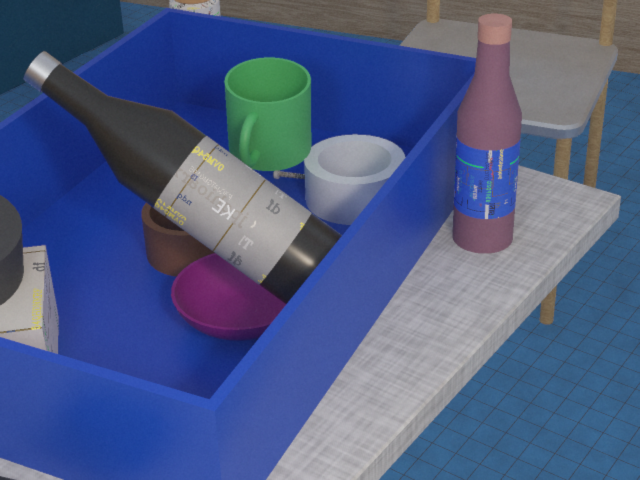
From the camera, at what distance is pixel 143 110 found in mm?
985

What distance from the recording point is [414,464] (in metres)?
2.114

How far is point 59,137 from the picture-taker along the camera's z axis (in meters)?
1.238

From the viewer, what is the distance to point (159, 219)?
1.175 meters

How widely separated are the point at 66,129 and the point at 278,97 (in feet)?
0.739

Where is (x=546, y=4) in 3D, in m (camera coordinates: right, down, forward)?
(0.652, -0.678, 3.418)

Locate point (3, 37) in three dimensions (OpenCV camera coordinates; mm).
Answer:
(-894, -572, 3353)

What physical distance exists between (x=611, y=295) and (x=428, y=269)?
1479 millimetres

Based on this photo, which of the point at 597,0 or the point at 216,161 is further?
the point at 597,0

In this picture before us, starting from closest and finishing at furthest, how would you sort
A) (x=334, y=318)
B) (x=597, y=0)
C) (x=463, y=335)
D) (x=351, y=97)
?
(x=334, y=318) < (x=463, y=335) < (x=351, y=97) < (x=597, y=0)

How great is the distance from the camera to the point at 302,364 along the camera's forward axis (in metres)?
0.928

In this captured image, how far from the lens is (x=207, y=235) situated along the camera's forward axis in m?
0.985

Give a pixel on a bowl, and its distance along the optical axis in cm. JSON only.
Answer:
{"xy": [223, 300], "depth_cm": 109.5}

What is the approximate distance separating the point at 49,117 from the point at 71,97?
24.0cm

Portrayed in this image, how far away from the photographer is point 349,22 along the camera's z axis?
369.5 centimetres

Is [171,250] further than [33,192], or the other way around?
[33,192]

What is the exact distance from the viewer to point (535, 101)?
2.279 meters

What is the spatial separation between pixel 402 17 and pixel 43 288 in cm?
276.8
